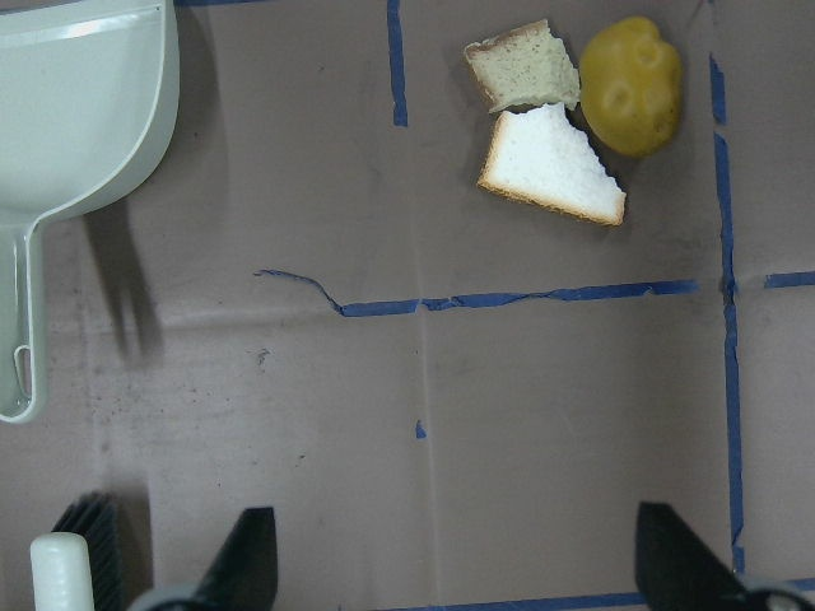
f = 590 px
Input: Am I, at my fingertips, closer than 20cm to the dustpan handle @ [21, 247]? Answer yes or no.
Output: no
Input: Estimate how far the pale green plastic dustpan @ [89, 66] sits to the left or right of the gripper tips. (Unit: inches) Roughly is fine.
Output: left by 10in
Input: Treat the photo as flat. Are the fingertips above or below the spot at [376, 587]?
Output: above
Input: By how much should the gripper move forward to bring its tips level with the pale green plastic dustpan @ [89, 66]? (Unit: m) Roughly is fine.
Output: roughly 0.30m
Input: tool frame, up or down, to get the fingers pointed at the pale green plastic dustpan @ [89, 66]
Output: up
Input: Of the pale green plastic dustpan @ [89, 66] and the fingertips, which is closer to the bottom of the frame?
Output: the fingertips
